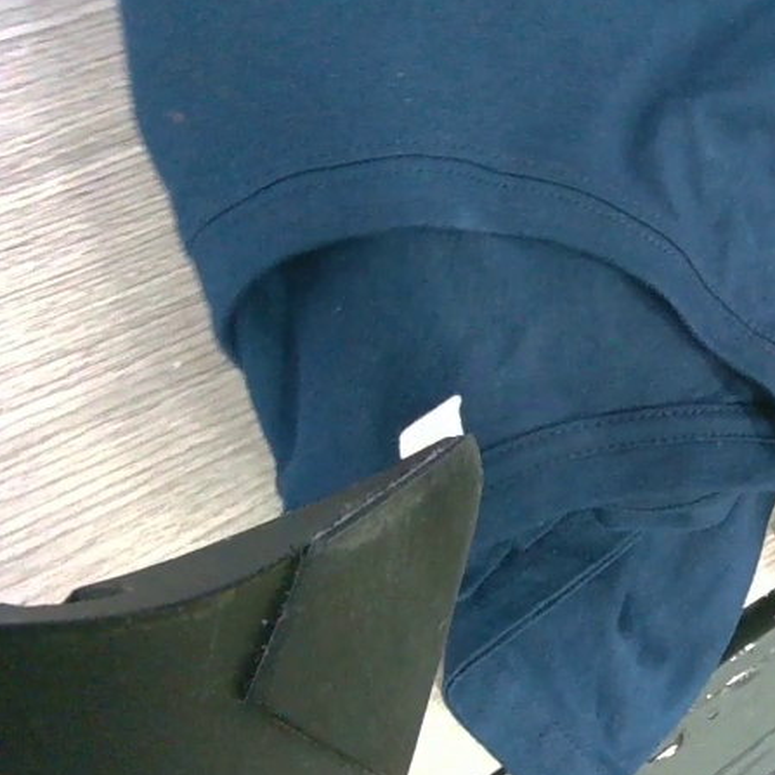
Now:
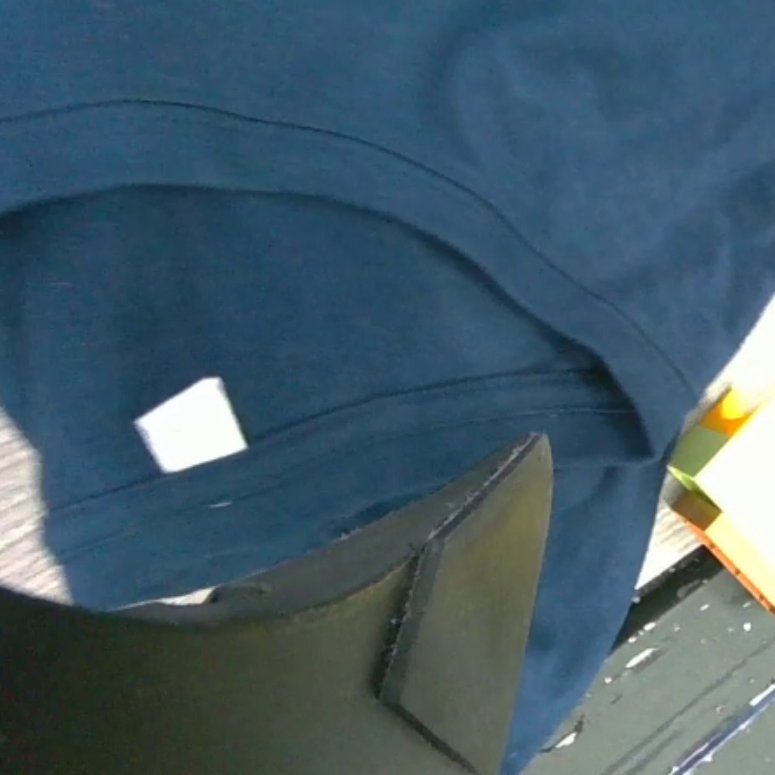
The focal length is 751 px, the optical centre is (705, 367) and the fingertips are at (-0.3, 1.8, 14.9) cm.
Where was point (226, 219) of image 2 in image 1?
[477, 258]
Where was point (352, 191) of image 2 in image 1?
[575, 236]
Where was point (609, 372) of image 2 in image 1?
out of view
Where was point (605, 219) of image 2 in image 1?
[769, 266]
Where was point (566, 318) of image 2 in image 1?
[739, 355]
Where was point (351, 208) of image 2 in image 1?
[573, 252]
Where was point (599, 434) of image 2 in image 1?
[759, 461]
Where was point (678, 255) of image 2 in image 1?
out of view
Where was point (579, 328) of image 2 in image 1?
[750, 365]
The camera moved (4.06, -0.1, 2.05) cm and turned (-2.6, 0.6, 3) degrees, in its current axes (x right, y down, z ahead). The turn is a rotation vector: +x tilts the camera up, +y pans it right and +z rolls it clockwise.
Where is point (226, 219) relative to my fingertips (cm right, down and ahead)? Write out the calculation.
In image 1: (477, 258)
Lens distortion: small
Without the rotation = (477, 258) rotated by (2.6, -0.6, -3) degrees = (460, 235)
Shift in x = 460 - 226 = 234 px
Pixels from centre = 460 - 705 = -245 px
Depth = (focal length * move right - pixels from centre * move ahead) / shift = (751 * 4.06 - (-245) * 2.05) / 234 = (3049.06 - (-502.25)) / 234 = 3551.31 / 234 = 15.2 cm
Right of the camera = (x - centre x) * depth / focal length = (226 - 705) * 15.2 / 751 = -9.7 cm
Down from the camera = (y - centre y) * depth / focal length = (219 - 367) * 15.2 / 751 = -3.0 cm
From the fingertips = (right, down, depth) - fingertips = (-9.7, -3.0, 15.2) - (-0.3, 1.8, 14.9) = (-9.4, -4.8, 0.3) cm
Between the fingers? no
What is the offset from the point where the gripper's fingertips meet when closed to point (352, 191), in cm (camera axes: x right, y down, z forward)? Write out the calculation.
In image 1: (575, 236)
Lens distortion: small
Without the rotation = (575, 236) rotated by (2.6, -0.6, -3) degrees = (558, 208)
Shift in x = 558 - 352 = 206 px
Pixels from centre = 558 - 705 = -147 px
Depth = (focal length * move right - pixels from centre * move ahead) / shift = (751 * 4.06 - (-147) * 2.05) / 206 = (3049.06 - (-301.35)) / 206 = 3350.41 / 206 = 16.3 cm
Right of the camera = (x - centre x) * depth / focal length = (352 - 705) * 16.3 / 751 = -7.7 cm
Down from the camera = (y - centre y) * depth / focal length = (191 - 367) * 16.3 / 751 = -3.8 cm
From the fingertips = (right, down, depth) - fingertips = (-7.7, -3.8, 16.3) - (-0.3, 1.8, 14.9) = (-7.4, -5.6, 1.4) cm
Between the fingers? no
